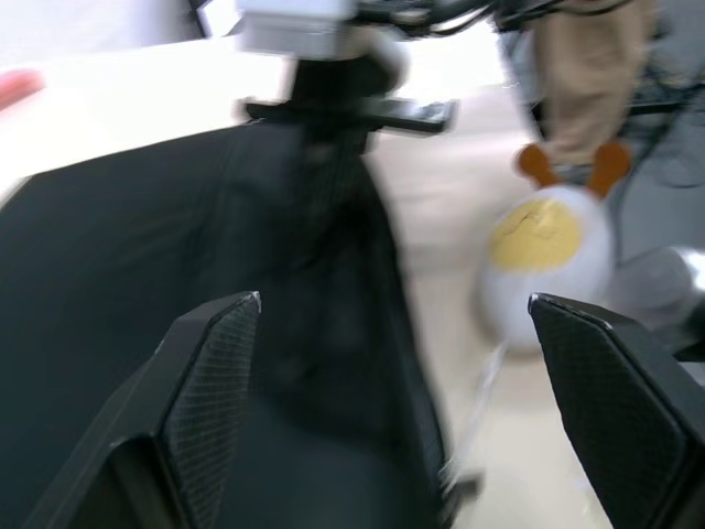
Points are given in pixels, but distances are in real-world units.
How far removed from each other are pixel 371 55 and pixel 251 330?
0.159 m

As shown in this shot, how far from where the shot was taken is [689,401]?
0.060 m

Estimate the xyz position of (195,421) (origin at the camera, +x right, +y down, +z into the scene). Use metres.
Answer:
(-0.024, 0.024, 0.065)

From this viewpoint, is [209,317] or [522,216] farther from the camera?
[522,216]

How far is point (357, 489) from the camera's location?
161mm

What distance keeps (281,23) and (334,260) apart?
0.432 ft

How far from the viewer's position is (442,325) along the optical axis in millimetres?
221

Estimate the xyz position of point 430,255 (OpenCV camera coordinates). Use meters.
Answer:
(0.045, -0.004, 0.252)

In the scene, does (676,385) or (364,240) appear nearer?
(676,385)

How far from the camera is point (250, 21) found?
0.150 m

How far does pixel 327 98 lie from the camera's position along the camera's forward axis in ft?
0.711

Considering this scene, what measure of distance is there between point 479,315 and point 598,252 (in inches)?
2.59

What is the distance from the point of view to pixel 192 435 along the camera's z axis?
2.51 inches

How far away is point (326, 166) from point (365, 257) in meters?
0.057

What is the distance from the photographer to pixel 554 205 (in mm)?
223

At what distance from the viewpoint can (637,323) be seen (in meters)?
0.077

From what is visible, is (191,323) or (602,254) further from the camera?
(602,254)

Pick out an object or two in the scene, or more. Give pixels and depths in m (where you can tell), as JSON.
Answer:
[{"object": "white duck toy", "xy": [545, 270], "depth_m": 0.209}, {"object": "laptop bag", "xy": [120, 297]}]
